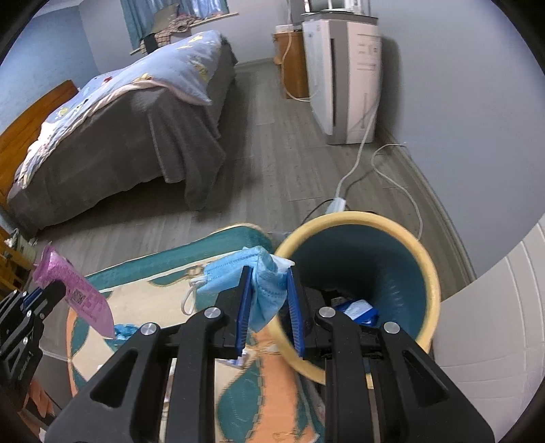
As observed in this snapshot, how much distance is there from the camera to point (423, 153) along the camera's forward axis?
563mm

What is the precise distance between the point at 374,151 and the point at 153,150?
886 mm

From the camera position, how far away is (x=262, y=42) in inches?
81.90

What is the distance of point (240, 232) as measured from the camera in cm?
37.0

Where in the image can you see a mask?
[238, 272]

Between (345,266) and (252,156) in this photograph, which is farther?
(252,156)

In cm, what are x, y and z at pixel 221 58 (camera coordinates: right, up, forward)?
(-34.1, 115.1, 110.3)

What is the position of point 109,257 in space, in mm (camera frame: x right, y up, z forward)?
(-677, -145, 689)

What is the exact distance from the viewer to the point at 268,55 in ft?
7.371

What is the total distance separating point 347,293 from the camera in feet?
1.549

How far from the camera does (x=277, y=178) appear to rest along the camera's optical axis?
0.791 metres

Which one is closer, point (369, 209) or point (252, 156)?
point (369, 209)

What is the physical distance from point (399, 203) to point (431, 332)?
1.801ft

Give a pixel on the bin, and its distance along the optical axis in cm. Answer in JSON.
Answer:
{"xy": [427, 269], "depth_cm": 24.5}

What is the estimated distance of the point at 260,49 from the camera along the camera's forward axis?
2175 mm

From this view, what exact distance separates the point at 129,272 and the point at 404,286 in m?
0.522

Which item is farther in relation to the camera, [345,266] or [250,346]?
[345,266]

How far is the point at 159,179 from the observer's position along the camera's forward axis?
0.923 m

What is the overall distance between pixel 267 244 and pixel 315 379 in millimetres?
253
